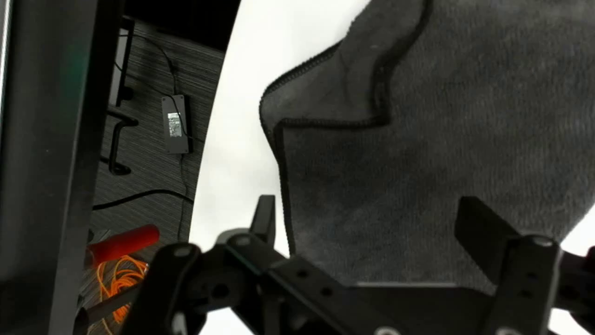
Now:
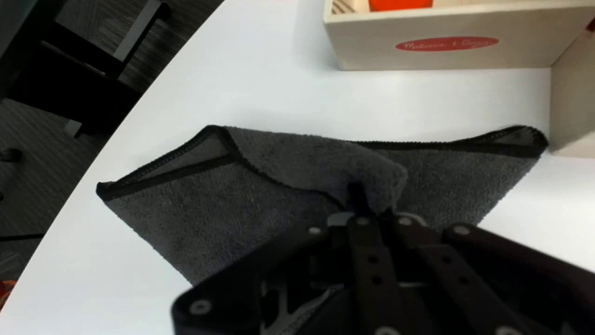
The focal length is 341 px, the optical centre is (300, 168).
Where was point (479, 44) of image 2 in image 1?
out of view
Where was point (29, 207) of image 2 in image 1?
[100, 187]
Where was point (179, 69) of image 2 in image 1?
out of view
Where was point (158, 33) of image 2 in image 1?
out of view
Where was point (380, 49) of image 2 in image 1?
out of view
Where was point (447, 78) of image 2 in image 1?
out of view
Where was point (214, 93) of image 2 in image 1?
out of view
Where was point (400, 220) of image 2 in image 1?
on the gripper
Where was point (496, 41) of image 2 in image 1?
out of view
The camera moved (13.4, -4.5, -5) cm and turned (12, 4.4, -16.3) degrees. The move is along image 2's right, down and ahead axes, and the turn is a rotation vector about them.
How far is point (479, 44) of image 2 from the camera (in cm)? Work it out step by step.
In image 1: out of view, so can't triangulate
Depth by eye ≈ 19.6 cm
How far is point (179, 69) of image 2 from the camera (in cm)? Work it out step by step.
In image 1: out of view, so can't triangulate
Depth by eye ≈ 29.4 cm
